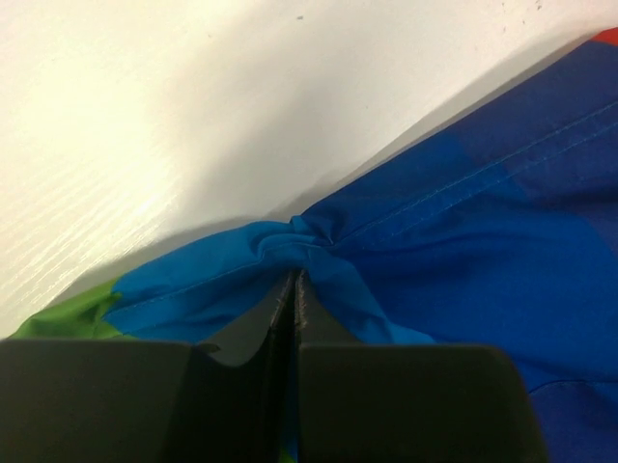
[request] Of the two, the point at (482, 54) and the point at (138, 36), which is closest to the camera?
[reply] the point at (138, 36)
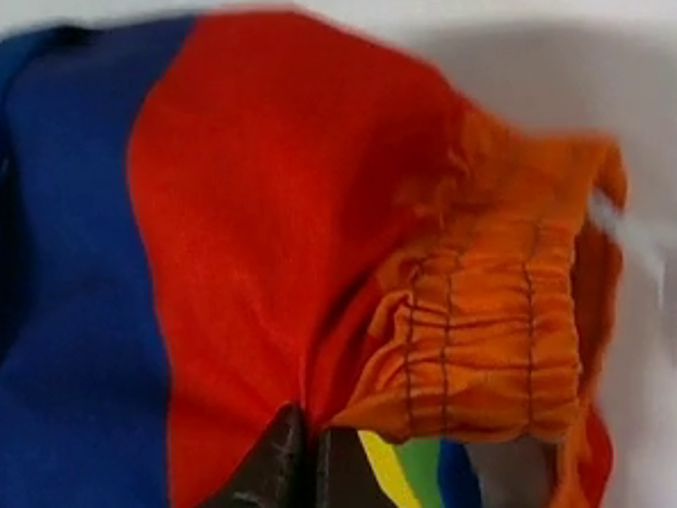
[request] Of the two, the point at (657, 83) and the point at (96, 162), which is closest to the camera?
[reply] the point at (96, 162)
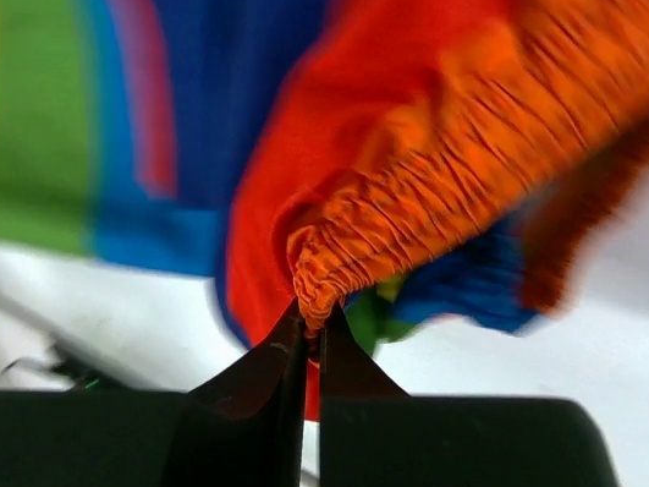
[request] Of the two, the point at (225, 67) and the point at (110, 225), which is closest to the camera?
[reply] the point at (225, 67)
